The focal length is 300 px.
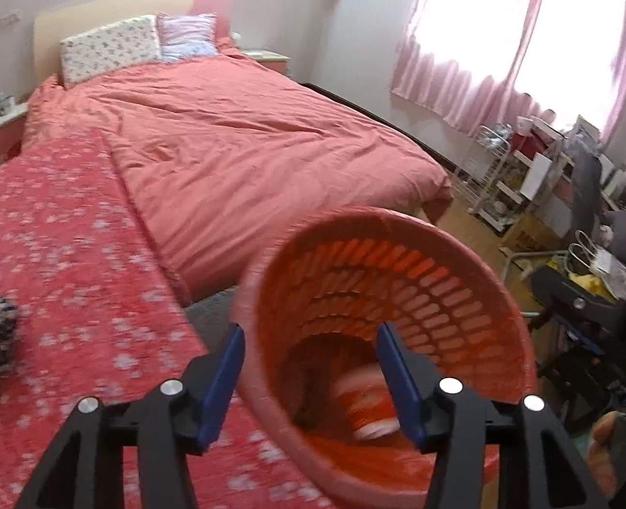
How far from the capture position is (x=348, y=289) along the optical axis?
0.36 m

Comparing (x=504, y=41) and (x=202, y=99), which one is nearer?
(x=202, y=99)

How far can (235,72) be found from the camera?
1373 mm

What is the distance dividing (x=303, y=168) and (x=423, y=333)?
0.56 m

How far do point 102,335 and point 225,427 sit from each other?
0.09m

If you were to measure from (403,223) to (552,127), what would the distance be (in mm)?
1962

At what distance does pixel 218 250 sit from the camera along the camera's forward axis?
544 mm

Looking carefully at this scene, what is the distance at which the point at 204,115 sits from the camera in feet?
3.09

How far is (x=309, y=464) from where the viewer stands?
132 mm

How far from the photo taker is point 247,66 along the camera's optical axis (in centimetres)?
149.2

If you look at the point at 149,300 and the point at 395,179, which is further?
the point at 395,179

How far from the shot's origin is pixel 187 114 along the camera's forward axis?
0.94 meters

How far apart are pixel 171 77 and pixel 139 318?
5.168 ft

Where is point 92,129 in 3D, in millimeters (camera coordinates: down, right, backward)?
(-177, -309, -306)

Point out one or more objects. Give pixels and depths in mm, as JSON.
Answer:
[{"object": "red floral tablecloth", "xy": [71, 257], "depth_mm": 174}, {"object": "pink duvet", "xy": [241, 135], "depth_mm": 870}, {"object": "orange slotted trash basket", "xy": [482, 291], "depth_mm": 274}]

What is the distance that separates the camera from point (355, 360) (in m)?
0.41

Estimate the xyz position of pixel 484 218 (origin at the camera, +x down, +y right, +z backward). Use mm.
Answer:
(-239, 1126, -1714)

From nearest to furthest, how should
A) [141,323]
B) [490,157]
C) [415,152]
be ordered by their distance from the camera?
[141,323], [415,152], [490,157]
